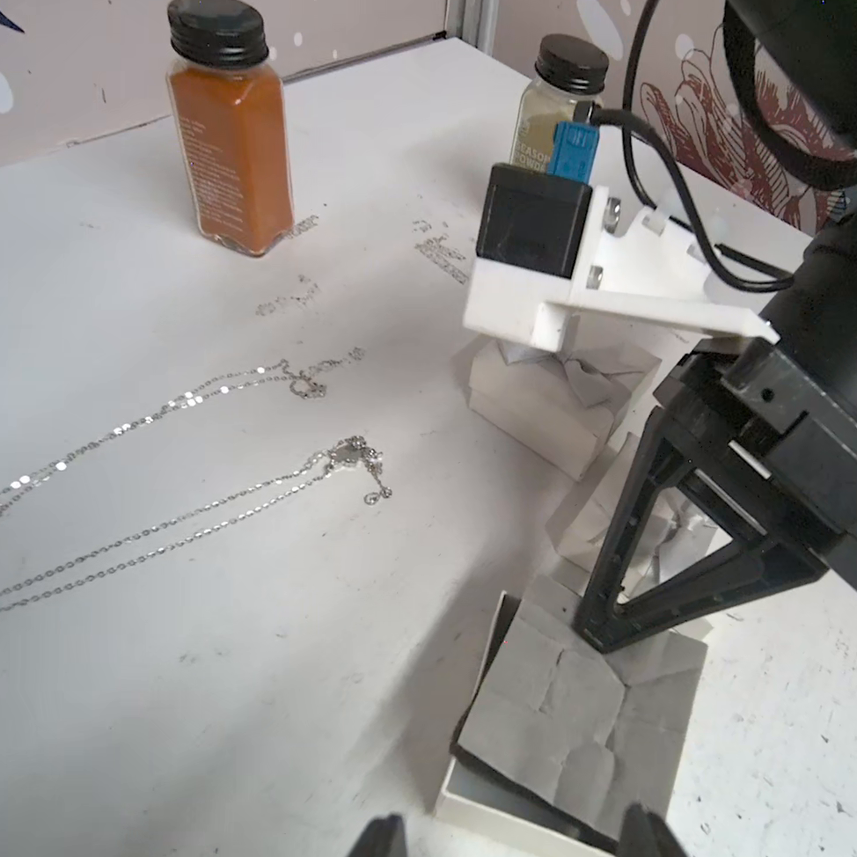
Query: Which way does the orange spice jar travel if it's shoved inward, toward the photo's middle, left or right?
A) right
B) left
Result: A) right
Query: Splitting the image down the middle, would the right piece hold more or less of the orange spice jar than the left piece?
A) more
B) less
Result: B) less
